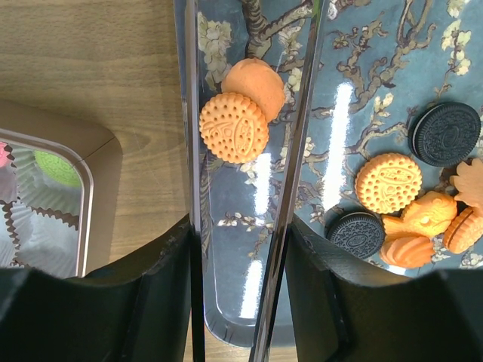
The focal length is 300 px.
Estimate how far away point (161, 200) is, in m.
0.237
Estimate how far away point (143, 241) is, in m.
0.252
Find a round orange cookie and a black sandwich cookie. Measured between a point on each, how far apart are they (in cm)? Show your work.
Round orange cookie: pixel (234, 128), depth ≈ 19.0 cm
Black sandwich cookie: pixel (445, 136), depth ≈ 20.4 cm
Gap in the image plane ≈ 14.7 cm
Depth gap = 20.4 - 19.0 = 1.4 cm
Straight-line distance = √(gap in the image plane² + depth gap²) = √(14.7² + 1.4²) = 14.8 cm
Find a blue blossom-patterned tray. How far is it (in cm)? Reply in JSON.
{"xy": [398, 56], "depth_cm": 19.4}
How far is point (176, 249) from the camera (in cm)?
9.8
